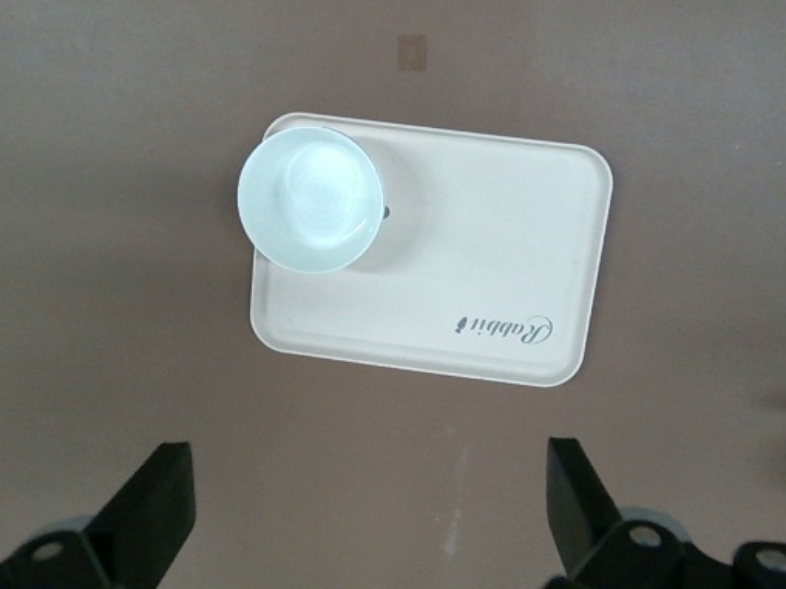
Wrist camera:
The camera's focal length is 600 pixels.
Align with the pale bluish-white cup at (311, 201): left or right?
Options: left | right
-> left
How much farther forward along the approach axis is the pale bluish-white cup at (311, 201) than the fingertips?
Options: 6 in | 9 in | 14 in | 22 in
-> 14 in
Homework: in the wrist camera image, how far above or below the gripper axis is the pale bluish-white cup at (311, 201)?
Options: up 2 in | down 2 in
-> up 2 in
